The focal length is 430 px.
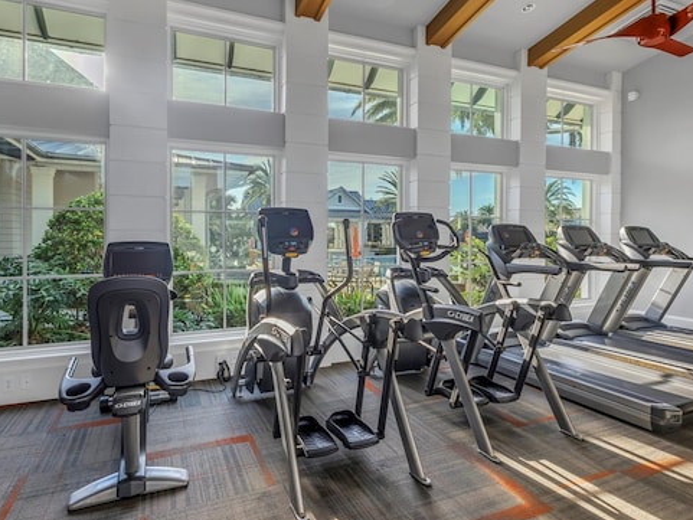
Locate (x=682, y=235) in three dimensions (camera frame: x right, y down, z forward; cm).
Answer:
(517, -38, 666)

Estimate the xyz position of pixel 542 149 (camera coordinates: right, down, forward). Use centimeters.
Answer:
(293, -166, 643)

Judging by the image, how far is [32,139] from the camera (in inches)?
156

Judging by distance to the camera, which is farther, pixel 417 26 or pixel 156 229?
pixel 417 26

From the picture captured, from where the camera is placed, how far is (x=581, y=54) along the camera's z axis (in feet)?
21.9

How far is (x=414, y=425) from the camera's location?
11.2 feet

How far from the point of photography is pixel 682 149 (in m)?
6.62

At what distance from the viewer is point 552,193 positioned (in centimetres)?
710

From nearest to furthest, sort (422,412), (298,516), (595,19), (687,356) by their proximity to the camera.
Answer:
(298,516), (422,412), (687,356), (595,19)

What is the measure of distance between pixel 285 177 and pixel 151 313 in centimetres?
283

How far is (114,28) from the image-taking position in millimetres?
4034

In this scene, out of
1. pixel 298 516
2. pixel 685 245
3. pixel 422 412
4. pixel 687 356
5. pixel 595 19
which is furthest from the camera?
pixel 685 245

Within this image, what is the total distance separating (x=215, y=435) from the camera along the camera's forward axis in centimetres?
322

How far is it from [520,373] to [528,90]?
4.69 m

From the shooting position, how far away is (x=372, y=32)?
538cm

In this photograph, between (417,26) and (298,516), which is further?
(417,26)

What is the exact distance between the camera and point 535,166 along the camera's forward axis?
21.0ft

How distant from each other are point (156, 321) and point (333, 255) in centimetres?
315

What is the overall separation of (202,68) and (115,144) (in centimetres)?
135

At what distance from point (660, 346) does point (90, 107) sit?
6629 mm

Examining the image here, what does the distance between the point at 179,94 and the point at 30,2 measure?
1474mm

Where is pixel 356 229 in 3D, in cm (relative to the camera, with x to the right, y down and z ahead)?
(12, -39, 550)

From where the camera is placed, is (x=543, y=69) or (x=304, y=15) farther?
(x=543, y=69)
